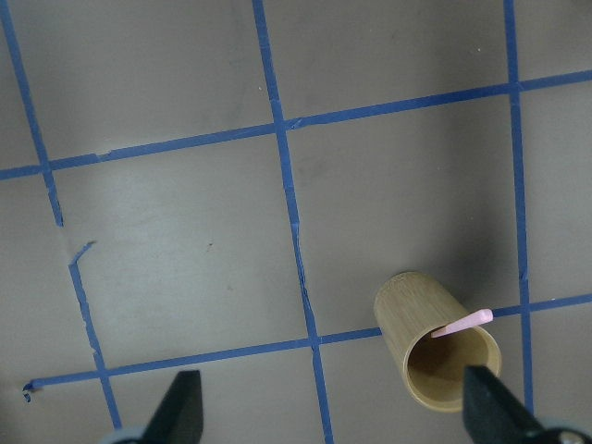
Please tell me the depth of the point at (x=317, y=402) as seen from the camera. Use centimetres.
I'd estimate 50.1 cm.
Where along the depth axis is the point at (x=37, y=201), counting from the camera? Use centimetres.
Looks like 44.9 cm.
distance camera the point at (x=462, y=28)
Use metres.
Depth: 0.414 m.
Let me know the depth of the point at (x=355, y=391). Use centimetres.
Approximately 49.7 cm.
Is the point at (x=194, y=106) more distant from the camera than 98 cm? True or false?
false
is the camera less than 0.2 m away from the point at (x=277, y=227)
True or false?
false
